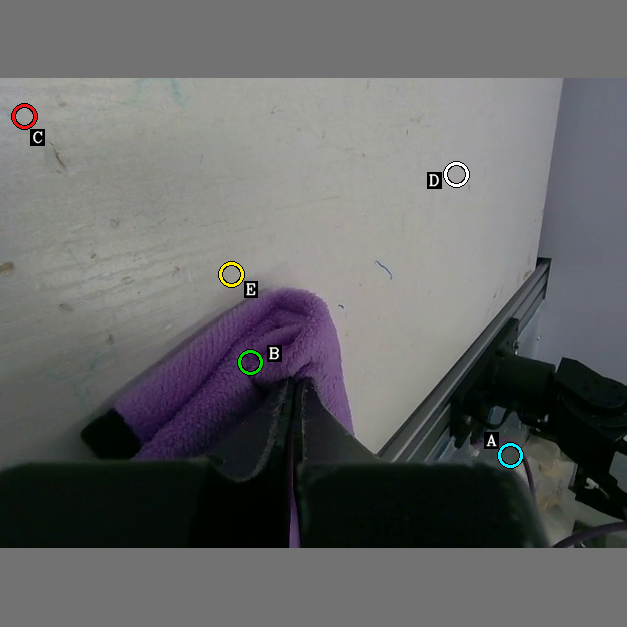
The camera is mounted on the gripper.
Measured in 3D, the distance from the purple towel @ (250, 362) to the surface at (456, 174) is 22.7 cm.
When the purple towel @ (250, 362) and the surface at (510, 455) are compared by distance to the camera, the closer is the purple towel @ (250, 362).
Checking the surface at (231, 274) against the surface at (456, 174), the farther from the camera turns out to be the surface at (456, 174).
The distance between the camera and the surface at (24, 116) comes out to 8.8 cm.
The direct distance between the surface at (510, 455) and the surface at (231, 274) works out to 62.3 cm.
